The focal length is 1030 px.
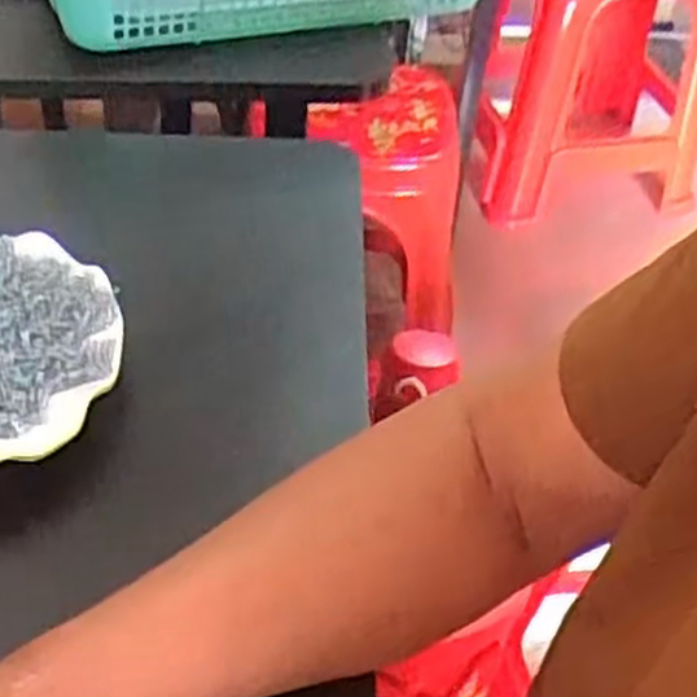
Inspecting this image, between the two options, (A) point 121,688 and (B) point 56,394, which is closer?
(A) point 121,688

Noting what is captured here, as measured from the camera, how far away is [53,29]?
84.0cm

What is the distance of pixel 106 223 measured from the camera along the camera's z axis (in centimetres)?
59.0

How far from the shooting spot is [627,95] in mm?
2307

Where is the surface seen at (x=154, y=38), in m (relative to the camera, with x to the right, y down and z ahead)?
(-0.142, -0.225, 0.759)

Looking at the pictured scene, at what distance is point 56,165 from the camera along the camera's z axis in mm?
666

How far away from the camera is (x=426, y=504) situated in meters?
0.369

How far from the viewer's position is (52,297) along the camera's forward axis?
0.510m

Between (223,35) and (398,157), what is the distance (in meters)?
0.551

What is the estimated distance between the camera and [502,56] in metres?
2.237

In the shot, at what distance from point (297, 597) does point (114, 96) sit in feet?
1.589

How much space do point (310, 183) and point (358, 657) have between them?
1.175 feet

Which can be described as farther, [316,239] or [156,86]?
[156,86]

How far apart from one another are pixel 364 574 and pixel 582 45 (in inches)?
67.60

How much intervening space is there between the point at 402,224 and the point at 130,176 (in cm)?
72.1

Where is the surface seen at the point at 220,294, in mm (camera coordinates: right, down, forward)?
(-70, -29, 559)

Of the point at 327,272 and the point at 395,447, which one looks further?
the point at 327,272

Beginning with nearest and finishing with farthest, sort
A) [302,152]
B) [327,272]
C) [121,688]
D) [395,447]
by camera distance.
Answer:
[121,688], [395,447], [327,272], [302,152]

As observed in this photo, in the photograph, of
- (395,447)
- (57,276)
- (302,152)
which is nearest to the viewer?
(395,447)

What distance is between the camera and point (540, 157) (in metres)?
2.008

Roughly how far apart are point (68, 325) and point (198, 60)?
0.330 metres

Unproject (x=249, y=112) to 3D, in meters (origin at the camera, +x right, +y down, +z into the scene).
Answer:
(-0.073, -0.169, 0.756)

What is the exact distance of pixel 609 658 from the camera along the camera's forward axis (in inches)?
13.23
